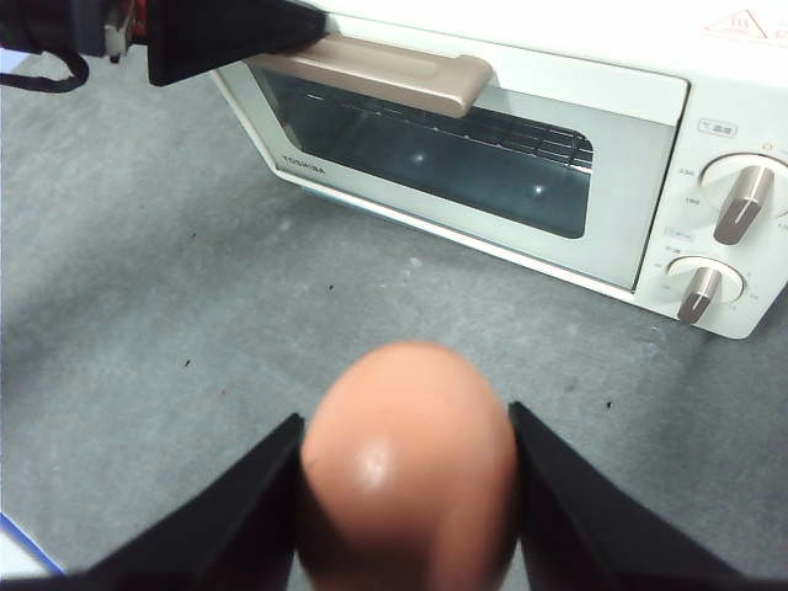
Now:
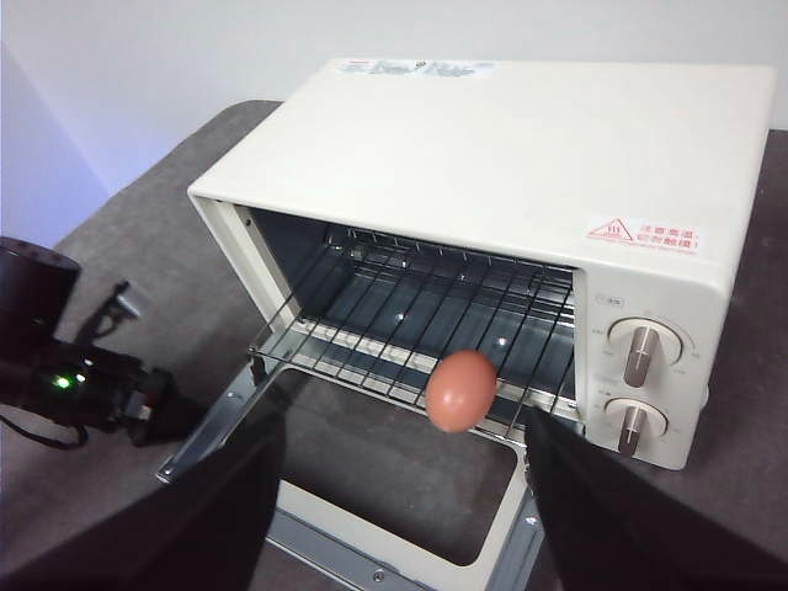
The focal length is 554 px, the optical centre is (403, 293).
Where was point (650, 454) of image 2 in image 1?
[712, 322]
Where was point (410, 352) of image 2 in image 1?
[428, 193]
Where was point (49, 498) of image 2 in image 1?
[36, 344]
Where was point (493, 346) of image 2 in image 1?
[528, 193]
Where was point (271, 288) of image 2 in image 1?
[265, 114]
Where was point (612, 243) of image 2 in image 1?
[737, 42]
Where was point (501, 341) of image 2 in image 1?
[538, 189]
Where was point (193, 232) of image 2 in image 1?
hidden
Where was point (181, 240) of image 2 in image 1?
hidden
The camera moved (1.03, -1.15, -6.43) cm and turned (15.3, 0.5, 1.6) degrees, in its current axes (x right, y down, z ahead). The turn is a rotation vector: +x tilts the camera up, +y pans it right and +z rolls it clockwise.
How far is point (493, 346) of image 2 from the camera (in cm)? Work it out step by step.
Match in image 1: (528, 193)
Lens distortion: small
Without the rotation = (528, 193) rotated by (-15.3, -0.5, -1.6) degrees = (521, 339)
Parallax in x = 521 − 493 = 28 px
Pixels from centre = 521 − 403 = 118 px
Depth = (focal length × move right − pixels from centre × move ahead) / parallax = (554 × 1.03 − 118 × (-6.43)) / 28 = (570.62 − (-758.74)) / 28 = 1329.36 / 28 = 47.5 cm
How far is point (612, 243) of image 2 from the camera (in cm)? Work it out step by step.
Match in image 1: (737, 42)
Lens distortion: small
Without the rotation = (737, 42) rotated by (-15.3, -0.5, -1.6) degrees = (700, 197)
Parallax in x = 700 − 612 = 88 px
Pixels from centre = 700 − 403 = 297 px
Depth = (focal length × move right − pixels from centre × move ahead) / parallax = (554 × 1.03 − 297 × (-6.43)) / 88 = (570.62 − (-1909.71)) / 88 = 2480.33 / 88 = 28.2 cm
